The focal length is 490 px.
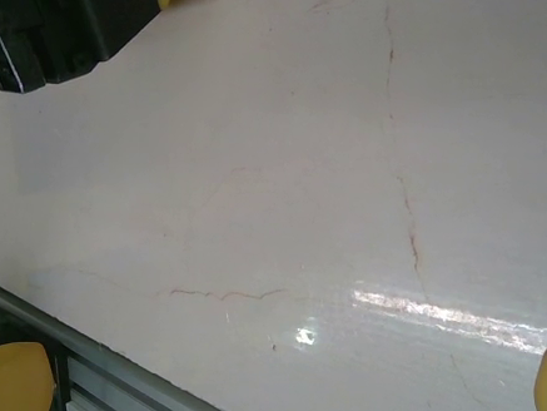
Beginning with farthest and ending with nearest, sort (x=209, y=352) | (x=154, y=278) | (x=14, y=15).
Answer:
(x=154, y=278), (x=209, y=352), (x=14, y=15)

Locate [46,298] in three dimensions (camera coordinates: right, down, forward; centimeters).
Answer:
(-20.4, 8.4, 44.8)

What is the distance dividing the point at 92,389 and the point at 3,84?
291mm

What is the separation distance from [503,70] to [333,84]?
0.227 feet

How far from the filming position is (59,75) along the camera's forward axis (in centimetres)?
20.2

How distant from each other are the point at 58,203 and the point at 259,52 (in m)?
0.253

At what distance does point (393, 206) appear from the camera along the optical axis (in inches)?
7.65

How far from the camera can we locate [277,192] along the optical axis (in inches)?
9.29

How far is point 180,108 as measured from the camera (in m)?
0.277

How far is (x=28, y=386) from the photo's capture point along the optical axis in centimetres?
9.0

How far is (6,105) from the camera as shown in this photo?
45.2 cm

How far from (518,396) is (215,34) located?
0.208 metres

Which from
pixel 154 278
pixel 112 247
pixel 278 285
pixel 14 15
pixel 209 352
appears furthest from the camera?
pixel 112 247

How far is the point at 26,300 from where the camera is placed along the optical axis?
1.585 feet

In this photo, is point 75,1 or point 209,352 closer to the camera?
point 75,1

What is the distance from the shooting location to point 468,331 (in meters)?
0.181

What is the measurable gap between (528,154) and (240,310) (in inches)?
6.51

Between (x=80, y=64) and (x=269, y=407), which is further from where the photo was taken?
(x=269, y=407)

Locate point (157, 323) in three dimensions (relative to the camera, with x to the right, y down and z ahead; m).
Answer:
(-0.076, 0.078, 0.326)

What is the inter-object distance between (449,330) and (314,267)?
0.066 meters

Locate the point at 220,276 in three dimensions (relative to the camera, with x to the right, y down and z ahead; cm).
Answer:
(-2.9, 3.9, 27.4)

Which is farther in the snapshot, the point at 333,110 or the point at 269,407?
the point at 269,407

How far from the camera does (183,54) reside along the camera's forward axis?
269 mm
